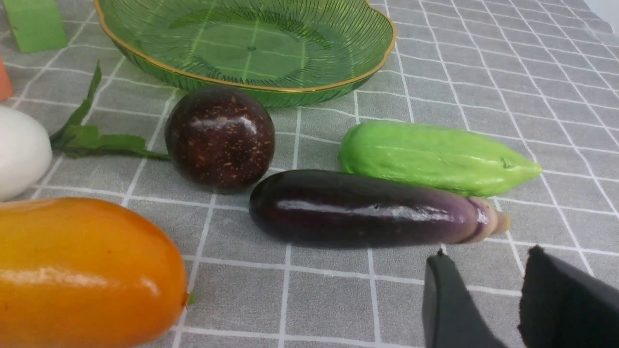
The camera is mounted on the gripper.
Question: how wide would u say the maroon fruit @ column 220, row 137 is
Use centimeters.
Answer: I'd put it at 6.2 centimeters.

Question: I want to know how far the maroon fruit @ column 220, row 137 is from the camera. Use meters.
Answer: Somewhere near 0.238 meters.

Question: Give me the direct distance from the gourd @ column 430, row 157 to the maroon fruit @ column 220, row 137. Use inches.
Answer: About 5.0 inches.

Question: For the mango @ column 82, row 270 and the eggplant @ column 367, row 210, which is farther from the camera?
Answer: The eggplant is the more distant one.

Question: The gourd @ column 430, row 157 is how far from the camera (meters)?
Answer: Estimated at 0.272 meters.

